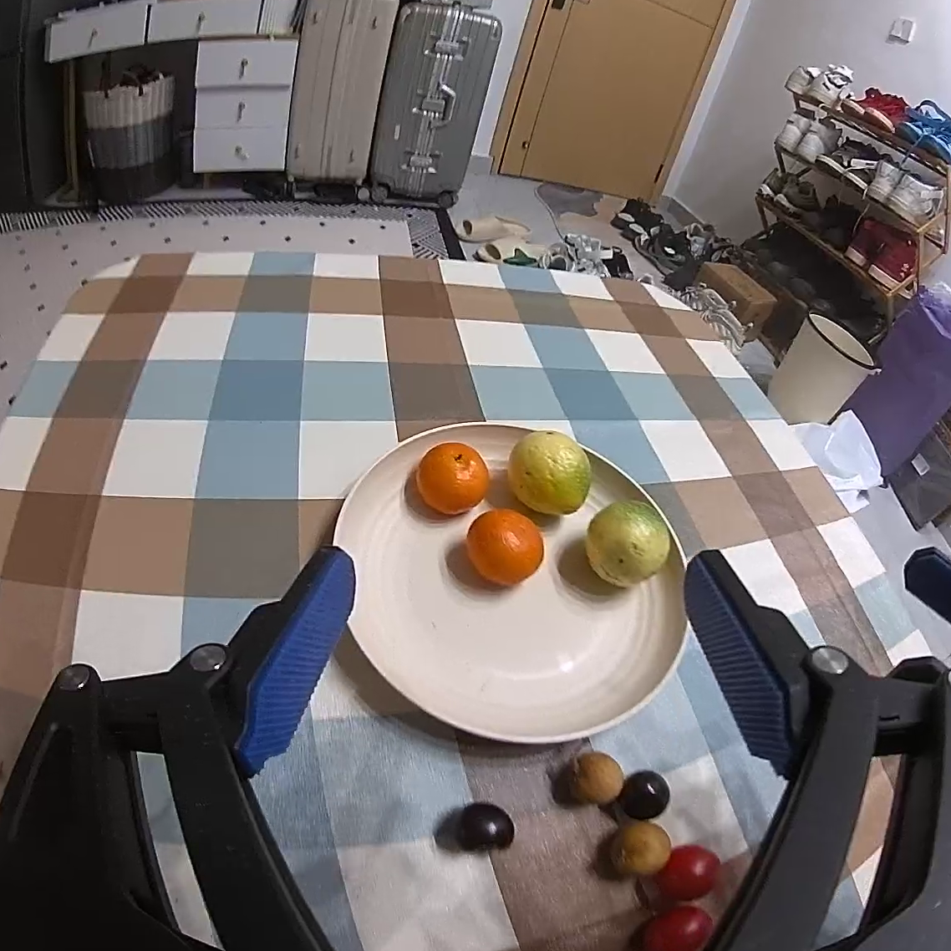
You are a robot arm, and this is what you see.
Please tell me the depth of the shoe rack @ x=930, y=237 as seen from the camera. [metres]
1.290 metres
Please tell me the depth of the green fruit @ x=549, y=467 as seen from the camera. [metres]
0.336 metres
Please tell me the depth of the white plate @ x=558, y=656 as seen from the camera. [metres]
0.291 metres
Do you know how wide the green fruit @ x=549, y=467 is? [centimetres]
5.6 centimetres
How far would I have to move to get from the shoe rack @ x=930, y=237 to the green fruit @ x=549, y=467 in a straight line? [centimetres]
183.4 centimetres
